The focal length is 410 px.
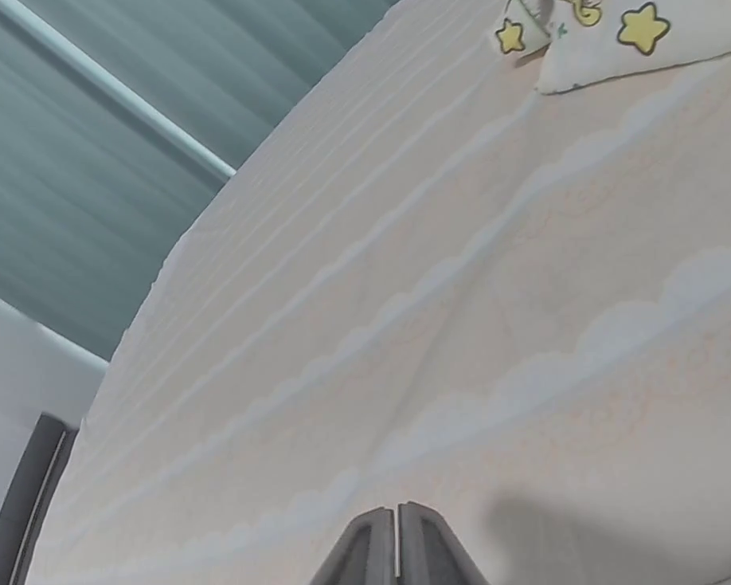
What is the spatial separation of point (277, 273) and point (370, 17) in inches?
48.94

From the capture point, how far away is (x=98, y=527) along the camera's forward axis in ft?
1.281

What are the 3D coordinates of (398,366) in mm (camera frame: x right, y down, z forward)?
(14, 31, 169)

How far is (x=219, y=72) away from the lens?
131.6cm

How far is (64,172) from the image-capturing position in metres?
1.499

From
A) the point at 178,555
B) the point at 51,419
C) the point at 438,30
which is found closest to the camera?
the point at 178,555

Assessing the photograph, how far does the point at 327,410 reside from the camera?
19.0cm

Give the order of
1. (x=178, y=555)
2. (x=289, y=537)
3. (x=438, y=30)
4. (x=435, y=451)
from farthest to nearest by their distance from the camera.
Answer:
(x=438, y=30), (x=178, y=555), (x=289, y=537), (x=435, y=451)

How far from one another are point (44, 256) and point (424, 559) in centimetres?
234.8

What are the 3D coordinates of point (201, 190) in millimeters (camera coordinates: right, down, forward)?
(-669, -416, 1606)

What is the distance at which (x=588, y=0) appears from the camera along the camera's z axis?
0.540 feet

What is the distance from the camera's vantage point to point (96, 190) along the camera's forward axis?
61.77 inches

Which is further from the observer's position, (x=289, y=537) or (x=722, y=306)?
(x=289, y=537)

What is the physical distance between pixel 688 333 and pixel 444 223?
0.425 ft

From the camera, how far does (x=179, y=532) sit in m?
0.237

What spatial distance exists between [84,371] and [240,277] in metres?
2.319

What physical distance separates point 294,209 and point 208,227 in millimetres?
607

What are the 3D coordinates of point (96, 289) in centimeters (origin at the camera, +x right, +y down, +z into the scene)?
(-137.7, -1.8, 191.1)

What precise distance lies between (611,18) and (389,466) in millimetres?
212

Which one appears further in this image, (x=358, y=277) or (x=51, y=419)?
(x=51, y=419)

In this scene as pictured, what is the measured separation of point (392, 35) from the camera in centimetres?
66.0

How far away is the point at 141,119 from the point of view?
1.394 metres

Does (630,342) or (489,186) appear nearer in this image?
(630,342)
